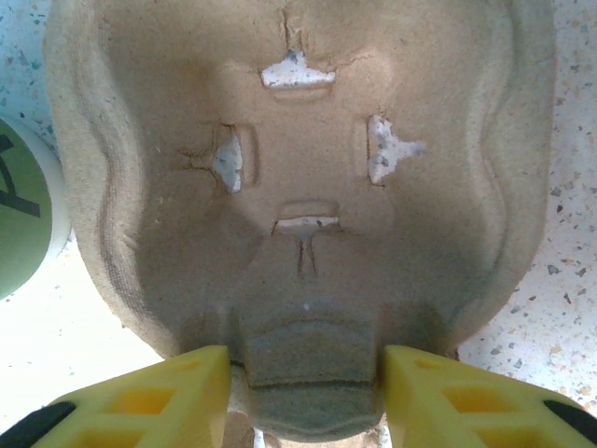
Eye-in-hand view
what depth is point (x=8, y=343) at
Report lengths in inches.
Depth: 5.3 inches.
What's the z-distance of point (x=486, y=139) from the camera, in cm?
I'd estimate 8.1 centimetres.
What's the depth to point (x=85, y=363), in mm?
Estimated at 134 millimetres.
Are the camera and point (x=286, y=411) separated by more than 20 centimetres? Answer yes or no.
no
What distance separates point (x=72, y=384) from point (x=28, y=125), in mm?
It's about 94 millimetres.
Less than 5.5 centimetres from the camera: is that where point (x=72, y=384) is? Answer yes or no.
no
